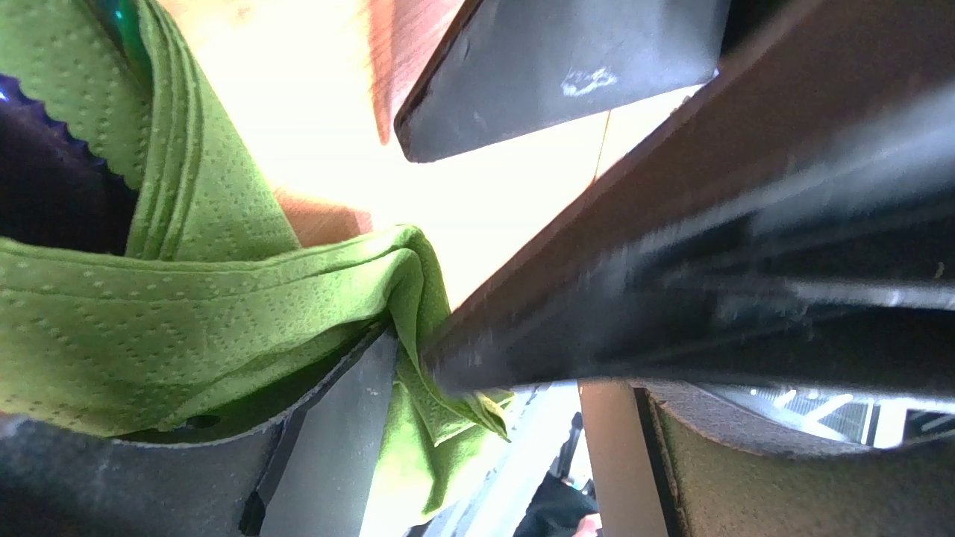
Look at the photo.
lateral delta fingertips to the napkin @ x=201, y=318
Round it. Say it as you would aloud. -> Left by four centimetres.
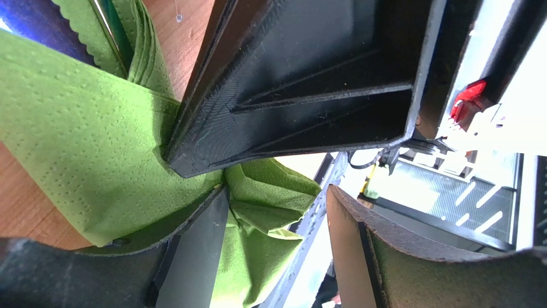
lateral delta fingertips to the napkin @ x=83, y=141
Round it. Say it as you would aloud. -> Left by five centimetres.
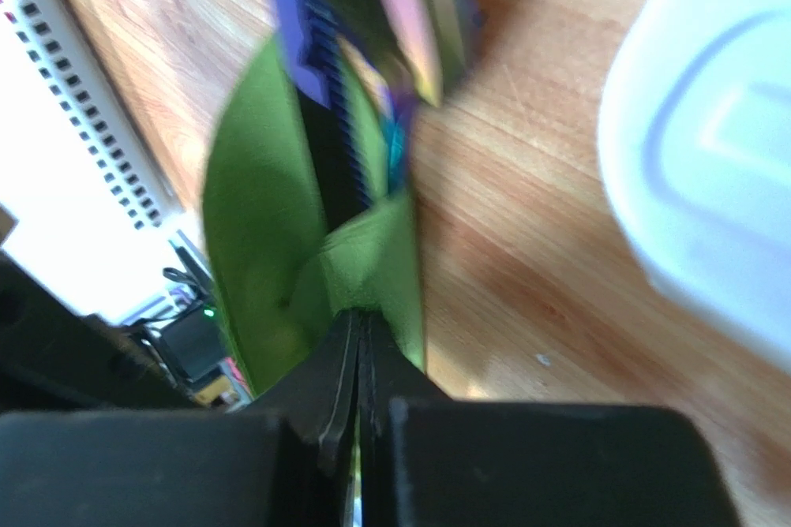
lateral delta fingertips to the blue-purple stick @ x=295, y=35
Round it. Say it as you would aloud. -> Left by one centimetre.
